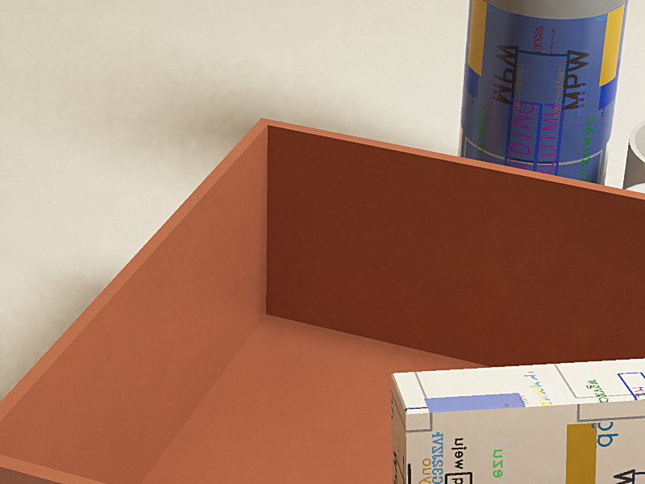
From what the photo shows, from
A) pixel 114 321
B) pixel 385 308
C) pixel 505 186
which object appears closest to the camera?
pixel 114 321

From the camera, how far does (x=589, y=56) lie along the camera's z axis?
2.998ft

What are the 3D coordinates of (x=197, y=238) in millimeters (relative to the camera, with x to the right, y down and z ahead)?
(-60, -2, 799)

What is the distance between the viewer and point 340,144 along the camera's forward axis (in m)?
0.850

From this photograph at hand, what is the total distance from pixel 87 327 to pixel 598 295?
274mm

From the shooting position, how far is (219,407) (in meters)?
0.847

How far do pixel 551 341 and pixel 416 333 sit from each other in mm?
74

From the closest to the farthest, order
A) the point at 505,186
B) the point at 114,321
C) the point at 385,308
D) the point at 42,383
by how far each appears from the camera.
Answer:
the point at 42,383 < the point at 114,321 < the point at 505,186 < the point at 385,308

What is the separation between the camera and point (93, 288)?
94.4 cm

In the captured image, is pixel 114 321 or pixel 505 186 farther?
pixel 505 186

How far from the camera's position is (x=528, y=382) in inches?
25.28

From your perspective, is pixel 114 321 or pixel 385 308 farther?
pixel 385 308

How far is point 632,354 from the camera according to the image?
0.848 metres

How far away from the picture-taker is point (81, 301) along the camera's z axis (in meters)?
0.933

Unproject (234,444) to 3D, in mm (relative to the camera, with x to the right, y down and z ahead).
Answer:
(-43, 99, 822)

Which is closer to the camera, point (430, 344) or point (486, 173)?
point (486, 173)

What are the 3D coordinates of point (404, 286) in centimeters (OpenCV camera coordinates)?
(4.3, 2.4, 87.8)

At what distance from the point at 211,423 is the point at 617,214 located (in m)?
0.226

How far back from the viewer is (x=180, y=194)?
1038mm

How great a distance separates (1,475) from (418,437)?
156 mm

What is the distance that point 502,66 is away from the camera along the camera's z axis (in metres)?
0.922

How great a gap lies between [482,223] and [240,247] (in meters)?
0.124

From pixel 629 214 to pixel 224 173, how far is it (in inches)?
7.78
